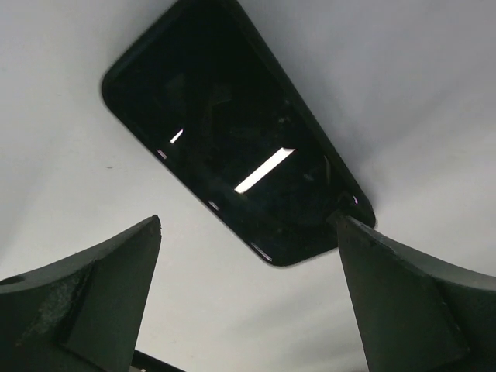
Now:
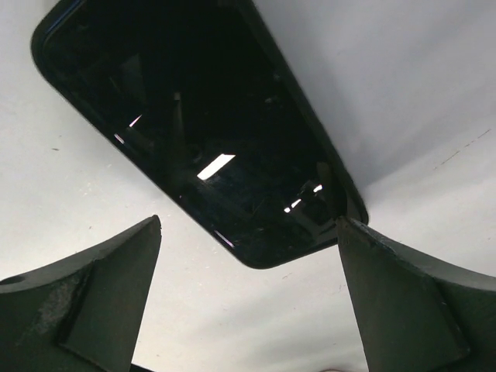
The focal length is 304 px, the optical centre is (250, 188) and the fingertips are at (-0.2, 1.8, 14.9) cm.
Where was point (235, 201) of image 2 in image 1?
[258, 205]
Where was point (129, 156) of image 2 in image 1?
[170, 169]
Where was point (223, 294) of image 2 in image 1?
[250, 293]
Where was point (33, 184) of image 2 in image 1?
[90, 197]
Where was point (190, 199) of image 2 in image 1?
[219, 204]
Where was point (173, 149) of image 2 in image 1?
[205, 162]
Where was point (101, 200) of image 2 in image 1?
[145, 208]
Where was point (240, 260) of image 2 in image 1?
[263, 261]
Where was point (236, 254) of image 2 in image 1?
[259, 255]
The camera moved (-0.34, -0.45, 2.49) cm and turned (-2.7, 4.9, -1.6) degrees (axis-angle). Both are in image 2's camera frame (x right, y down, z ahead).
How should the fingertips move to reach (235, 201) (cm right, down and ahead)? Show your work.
In image 1: (258, 205)
Lens distortion: small
Corrected for the turn = (258, 205) rotated by (2.7, -4.9, 1.6) degrees = (232, 191)
Disparity in y = 191 - 201 = -10 px
Pixels from centre = 191 - 188 = 3 px
Depth = (focal length × move down - pixels from centre × move ahead) / disparity = (304 × (-0.45) - 3 × 2.49) / (-10) = (-136.8 - 7.47) / (-10) = -144.27 / (-10) = 14.4 cm
Right of the camera = (x - centre x) × depth / focal length = (235 - 250) × 14.4 / 304 = -0.7 cm
Down from the camera = (y - centre y) × depth / focal length = (201 - 188) × 14.4 / 304 = 0.6 cm
Offset = (right, down, depth) - fingertips = (-0.7, 0.6, 14.4) - (-0.2, 1.8, 14.9) = (-0.5, -1.2, -0.5) cm
Would the fingertips close on that exact spot? maybe
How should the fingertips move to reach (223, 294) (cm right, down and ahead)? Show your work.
In image 1: (250, 293)
Lens distortion: small
Corrected for the turn = (250, 293) rotated by (2.7, -4.9, 1.6) degrees = (221, 277)
Disparity in y = 277 - 294 = -17 px
Pixels from centre = 277 - 188 = 89 px
Depth = (focal length × move down - pixels from centre × move ahead) / disparity = (304 × (-0.45) - 89 × 2.49) / (-17) = (-136.8 - 221.61) / (-17) = -358.41 / (-17) = 21.1 cm
Right of the camera = (x - centre x) × depth / focal length = (223 - 250) × 21.1 / 304 = -1.9 cm
Down from the camera = (y - centre y) × depth / focal length = (294 - 188) × 21.1 / 304 = 7.4 cm
Offset = (right, down, depth) - fingertips = (-1.9, 7.4, 21.1) - (-0.2, 1.8, 14.9) = (-1.7, 5.6, 6.2) cm
Would the fingertips close on that exact spot? no
